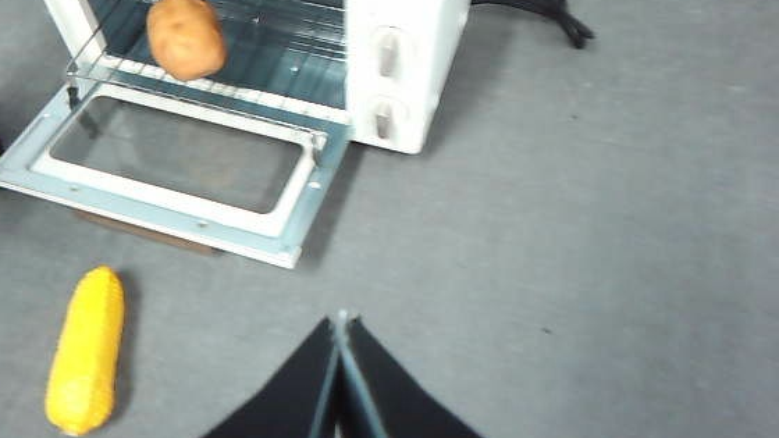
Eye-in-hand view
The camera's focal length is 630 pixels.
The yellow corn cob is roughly 4.3 cm across.
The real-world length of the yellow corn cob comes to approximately 13.2 cm.
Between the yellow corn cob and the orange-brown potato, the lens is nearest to the yellow corn cob.
